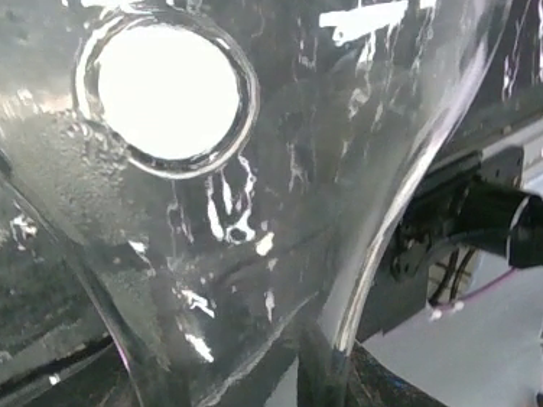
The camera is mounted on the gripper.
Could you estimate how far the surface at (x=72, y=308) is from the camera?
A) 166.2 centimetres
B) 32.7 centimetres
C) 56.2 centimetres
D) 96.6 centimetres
B) 32.7 centimetres
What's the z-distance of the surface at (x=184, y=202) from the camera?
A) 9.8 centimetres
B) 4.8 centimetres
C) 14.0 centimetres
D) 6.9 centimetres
A) 9.8 centimetres
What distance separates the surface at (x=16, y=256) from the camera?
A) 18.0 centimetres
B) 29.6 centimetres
B) 29.6 centimetres
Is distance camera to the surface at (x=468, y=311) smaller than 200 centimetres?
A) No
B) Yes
B) Yes
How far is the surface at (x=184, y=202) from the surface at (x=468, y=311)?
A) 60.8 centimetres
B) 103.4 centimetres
A) 60.8 centimetres
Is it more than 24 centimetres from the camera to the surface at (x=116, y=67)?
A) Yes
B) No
B) No
